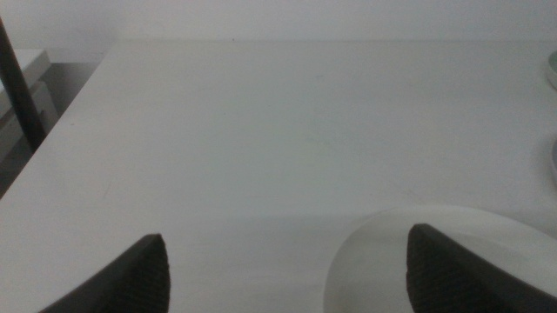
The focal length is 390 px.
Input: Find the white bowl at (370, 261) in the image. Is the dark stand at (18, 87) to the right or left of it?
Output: Left
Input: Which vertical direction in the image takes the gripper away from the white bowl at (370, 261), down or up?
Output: Up
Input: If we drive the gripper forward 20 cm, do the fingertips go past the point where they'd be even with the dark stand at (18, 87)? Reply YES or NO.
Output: NO
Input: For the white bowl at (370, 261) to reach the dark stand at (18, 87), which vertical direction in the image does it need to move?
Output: Up
